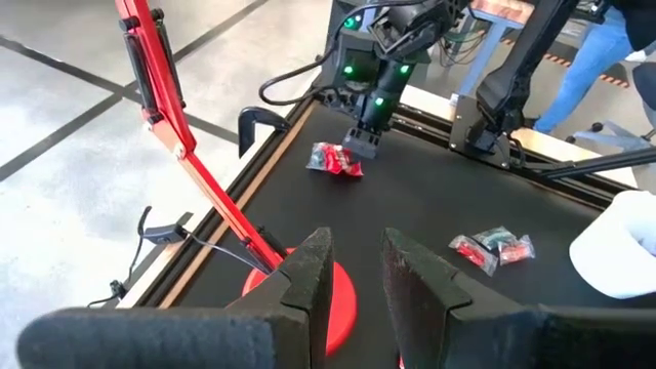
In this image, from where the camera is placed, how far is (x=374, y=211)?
1.842ft

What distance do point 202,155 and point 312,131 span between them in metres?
1.231

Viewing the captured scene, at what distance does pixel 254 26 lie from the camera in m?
2.667

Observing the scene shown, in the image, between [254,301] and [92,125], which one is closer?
[254,301]

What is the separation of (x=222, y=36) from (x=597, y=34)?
2.295 metres

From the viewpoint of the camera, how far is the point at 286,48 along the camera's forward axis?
8.277ft

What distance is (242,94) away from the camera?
82.22 inches

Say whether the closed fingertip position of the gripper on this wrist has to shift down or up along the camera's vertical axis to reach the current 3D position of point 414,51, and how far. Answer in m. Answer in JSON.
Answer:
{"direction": "up", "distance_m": 0.204}

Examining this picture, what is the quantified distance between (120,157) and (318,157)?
1447 millimetres

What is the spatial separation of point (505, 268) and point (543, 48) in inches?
13.90

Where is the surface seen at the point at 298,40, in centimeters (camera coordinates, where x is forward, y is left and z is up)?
(263.0, 24.9, 116.6)

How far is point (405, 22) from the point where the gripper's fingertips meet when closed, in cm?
40.3

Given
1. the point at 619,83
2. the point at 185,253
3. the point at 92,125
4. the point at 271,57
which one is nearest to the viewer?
the point at 185,253

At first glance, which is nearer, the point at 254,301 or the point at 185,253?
the point at 254,301

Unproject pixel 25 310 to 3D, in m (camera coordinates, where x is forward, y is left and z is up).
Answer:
(1.148, 1.066, -0.430)

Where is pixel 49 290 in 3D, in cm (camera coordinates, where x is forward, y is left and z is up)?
(119.8, 102.4, -37.8)

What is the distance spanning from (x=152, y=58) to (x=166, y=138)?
77 millimetres

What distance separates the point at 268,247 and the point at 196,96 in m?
1.921

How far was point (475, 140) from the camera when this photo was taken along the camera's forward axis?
667 millimetres

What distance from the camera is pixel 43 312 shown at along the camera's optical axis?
3.778ft

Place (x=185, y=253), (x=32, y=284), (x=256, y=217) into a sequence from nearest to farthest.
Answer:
(x=185, y=253), (x=256, y=217), (x=32, y=284)

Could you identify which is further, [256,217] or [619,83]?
[619,83]

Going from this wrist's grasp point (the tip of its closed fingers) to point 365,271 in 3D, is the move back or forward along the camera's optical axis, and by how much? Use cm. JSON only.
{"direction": "forward", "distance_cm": 38.1}

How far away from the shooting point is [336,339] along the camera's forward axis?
39.8 cm

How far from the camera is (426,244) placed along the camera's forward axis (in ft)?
1.757

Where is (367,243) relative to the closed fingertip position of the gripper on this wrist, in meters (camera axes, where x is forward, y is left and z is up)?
(0.411, -0.048, -0.069)

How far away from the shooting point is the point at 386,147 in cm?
66.8
